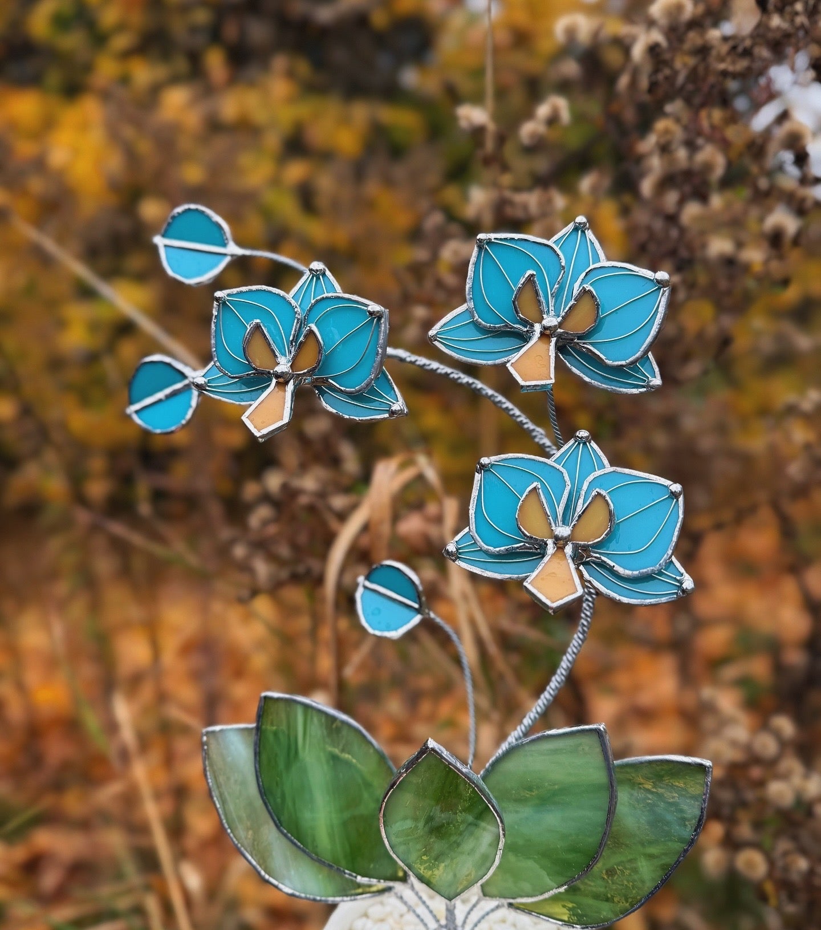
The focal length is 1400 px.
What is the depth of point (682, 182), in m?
0.684
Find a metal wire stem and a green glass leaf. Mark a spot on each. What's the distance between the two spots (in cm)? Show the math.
Metal wire stem: at (556, 676), depth ≈ 54.6 cm
Green glass leaf: at (260, 826), depth ≈ 57.0 cm
Gap across the image ≈ 13.4 cm
Depth gap = 57.0 − 54.6 = 2.4 cm
Straight-line distance = √(gap across the image² + depth gap²) = √(13.4² + 2.4²) = 13.6 cm
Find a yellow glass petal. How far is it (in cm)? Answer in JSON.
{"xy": [555, 581], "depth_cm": 50.0}
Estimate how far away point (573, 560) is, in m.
0.509
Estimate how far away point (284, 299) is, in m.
0.528
